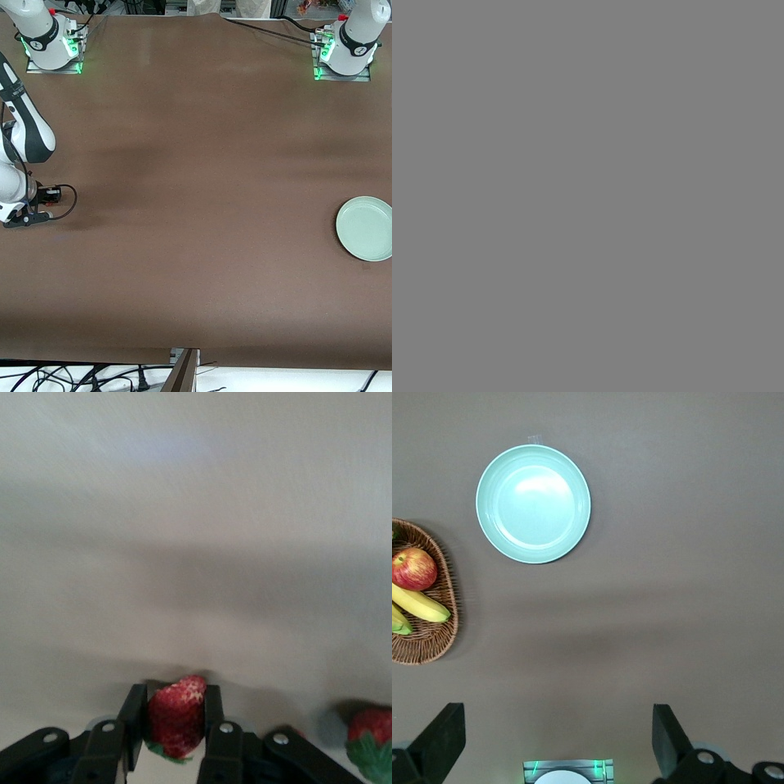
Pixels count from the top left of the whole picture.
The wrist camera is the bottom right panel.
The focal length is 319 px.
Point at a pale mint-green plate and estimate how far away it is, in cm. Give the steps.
Location: (534, 503)
Edges: (491, 462), (575, 546)
Size in pixels = sqrt((575 - 491)**2 + (546 - 462)**2) = 119 px
Physical size ~ 19.8 cm
Depth = focal length * physical size / size in pixels = 319 * 19.8 / 119 = 53.1 cm
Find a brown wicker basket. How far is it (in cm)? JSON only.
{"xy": [422, 644], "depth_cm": 61.8}
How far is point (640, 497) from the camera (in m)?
0.555
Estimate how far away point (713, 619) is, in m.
0.599
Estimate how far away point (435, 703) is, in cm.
66.4
